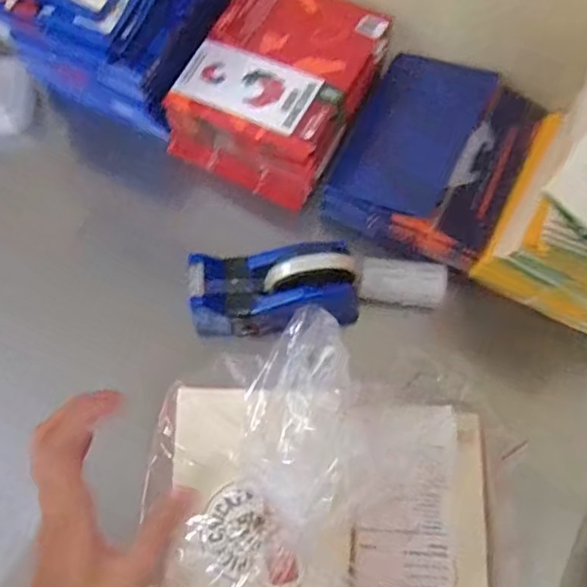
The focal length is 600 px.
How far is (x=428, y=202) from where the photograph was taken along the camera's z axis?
1.873 ft

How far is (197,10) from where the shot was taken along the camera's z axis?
59.0 cm

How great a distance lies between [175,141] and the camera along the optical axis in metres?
0.636

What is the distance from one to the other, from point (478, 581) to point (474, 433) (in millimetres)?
103

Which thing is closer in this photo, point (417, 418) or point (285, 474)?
point (285, 474)

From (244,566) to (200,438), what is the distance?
8.3 cm

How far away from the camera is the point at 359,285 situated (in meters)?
0.580

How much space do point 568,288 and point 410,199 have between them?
162mm

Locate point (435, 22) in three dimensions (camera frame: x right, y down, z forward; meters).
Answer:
(0.140, -0.267, 0.597)

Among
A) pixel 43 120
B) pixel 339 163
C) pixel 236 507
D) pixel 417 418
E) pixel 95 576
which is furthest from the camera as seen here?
pixel 43 120

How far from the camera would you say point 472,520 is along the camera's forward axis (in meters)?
0.443

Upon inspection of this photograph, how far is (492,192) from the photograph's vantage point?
577 mm

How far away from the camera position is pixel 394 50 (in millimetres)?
628

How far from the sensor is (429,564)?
0.428 meters

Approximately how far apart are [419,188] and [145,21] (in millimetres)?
293

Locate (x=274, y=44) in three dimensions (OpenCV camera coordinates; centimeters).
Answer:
(-1.8, -24.3, 58.9)

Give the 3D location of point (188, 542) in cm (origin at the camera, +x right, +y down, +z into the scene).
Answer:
(-6.6, 15.6, 37.9)

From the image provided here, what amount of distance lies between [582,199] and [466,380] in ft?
0.722

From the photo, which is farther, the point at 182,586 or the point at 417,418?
the point at 417,418

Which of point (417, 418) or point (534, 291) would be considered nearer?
point (417, 418)

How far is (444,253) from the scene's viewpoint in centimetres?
58.1

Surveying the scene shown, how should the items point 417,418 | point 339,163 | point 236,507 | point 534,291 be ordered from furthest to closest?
1. point 339,163
2. point 534,291
3. point 417,418
4. point 236,507

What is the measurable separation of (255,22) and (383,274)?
0.913 ft
